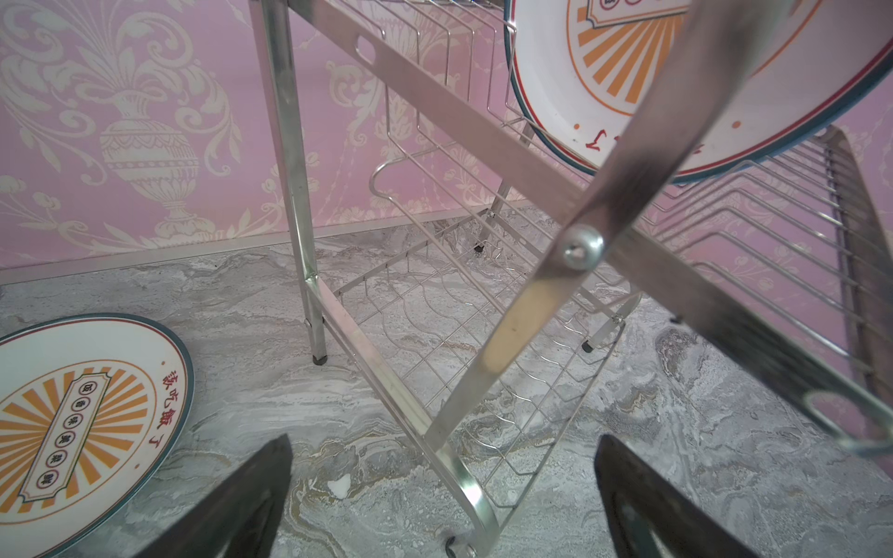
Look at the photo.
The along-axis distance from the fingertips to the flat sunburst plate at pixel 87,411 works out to 0.14 metres.
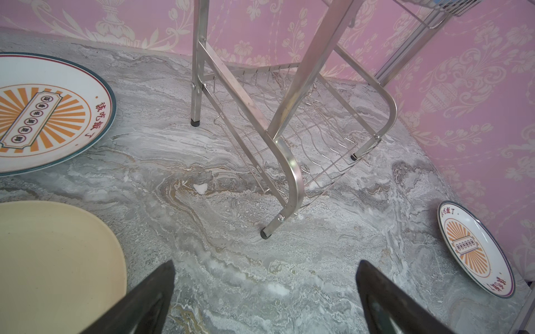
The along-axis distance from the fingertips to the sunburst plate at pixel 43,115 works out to 0.20 metres.
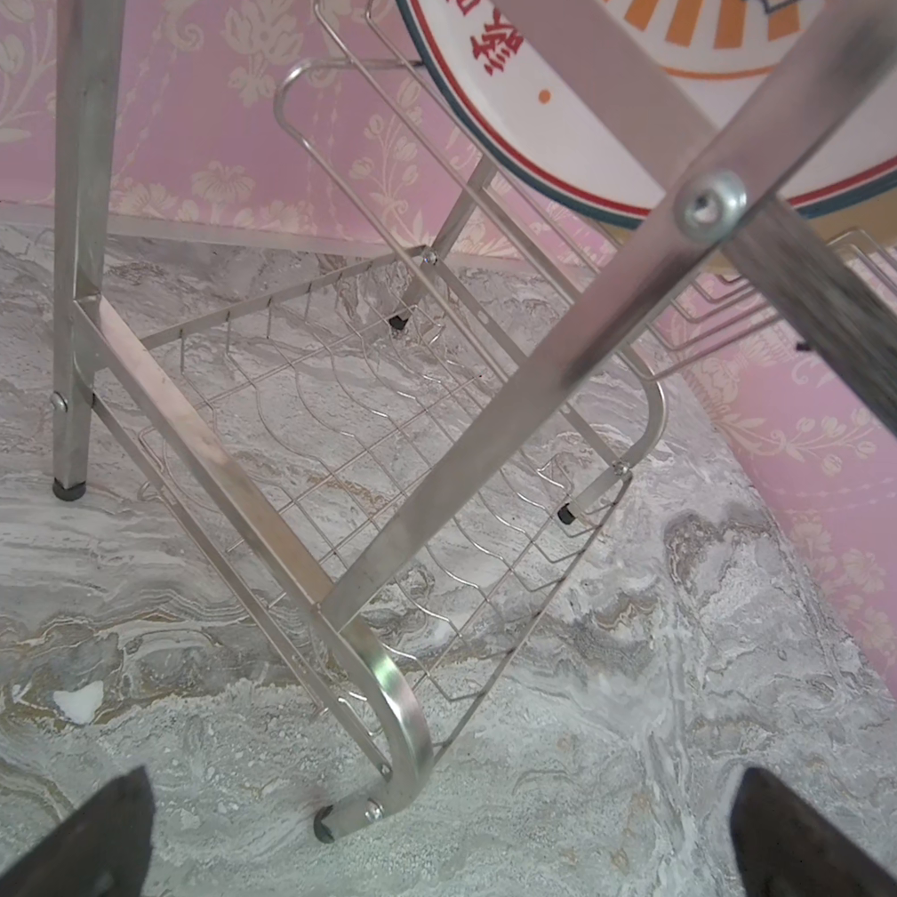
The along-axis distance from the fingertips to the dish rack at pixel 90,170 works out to 0.16 metres.
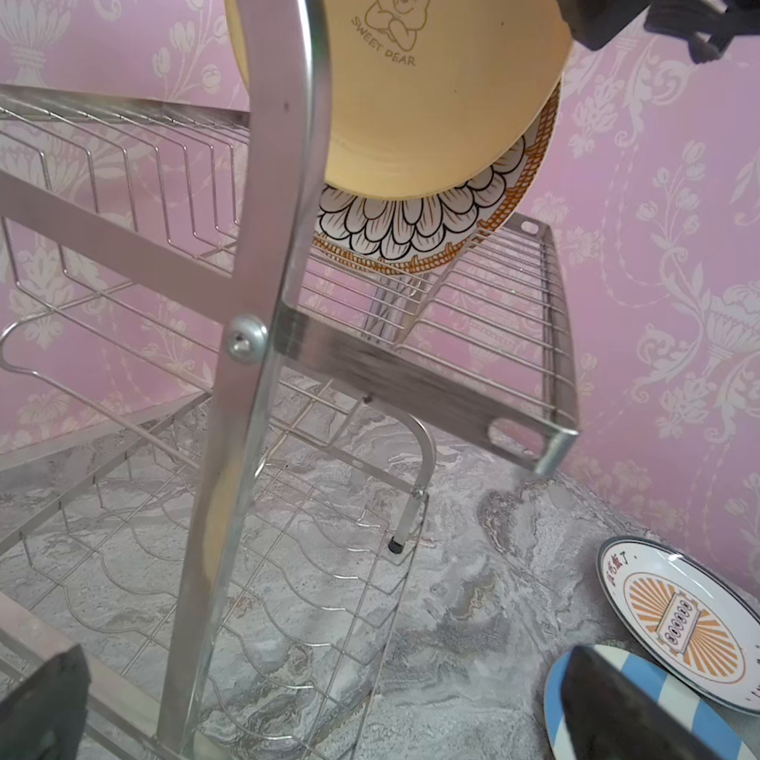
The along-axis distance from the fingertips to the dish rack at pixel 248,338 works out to 0.04 metres.
